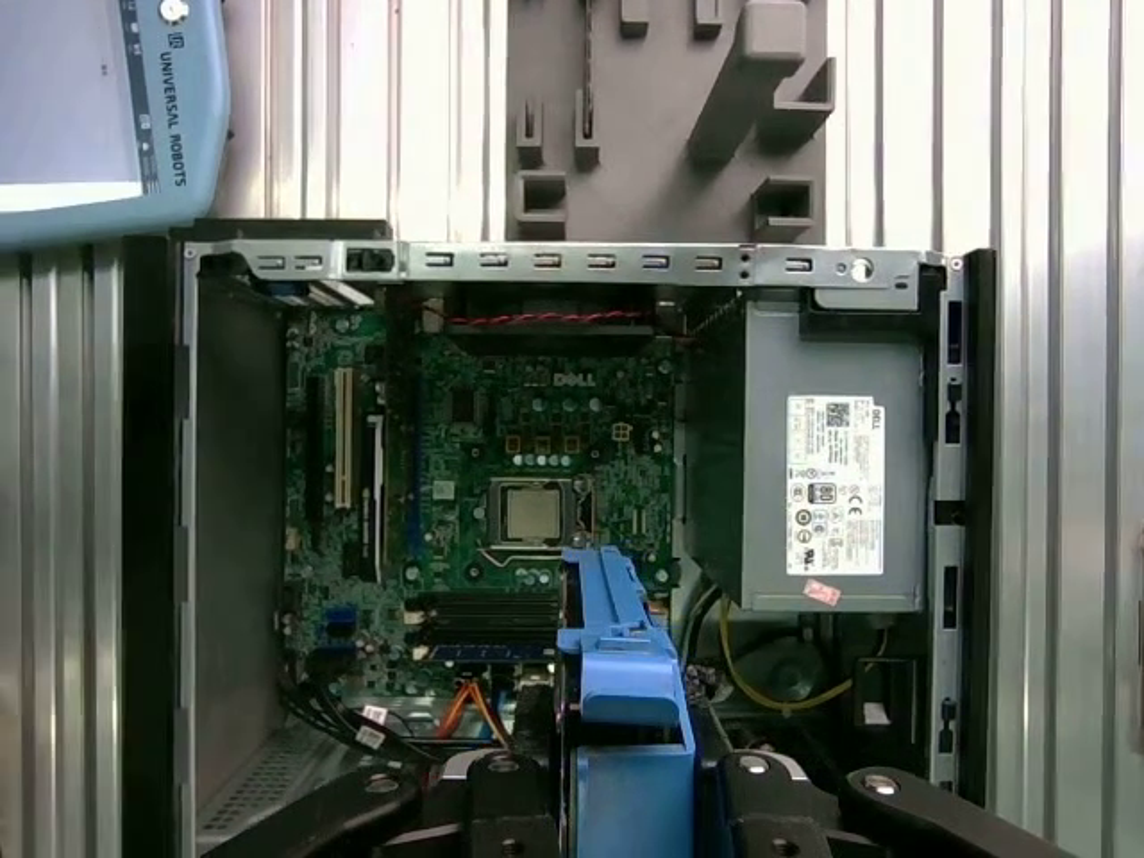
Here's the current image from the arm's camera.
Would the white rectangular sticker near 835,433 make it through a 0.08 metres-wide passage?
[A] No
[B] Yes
[B] Yes
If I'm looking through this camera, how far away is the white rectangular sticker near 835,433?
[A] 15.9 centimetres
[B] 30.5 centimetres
[B] 30.5 centimetres
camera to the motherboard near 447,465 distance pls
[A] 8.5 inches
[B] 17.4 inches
[B] 17.4 inches
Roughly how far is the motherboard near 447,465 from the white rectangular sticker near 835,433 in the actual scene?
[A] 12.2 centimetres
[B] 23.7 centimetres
[B] 23.7 centimetres
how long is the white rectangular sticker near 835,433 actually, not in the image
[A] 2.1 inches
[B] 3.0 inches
[B] 3.0 inches
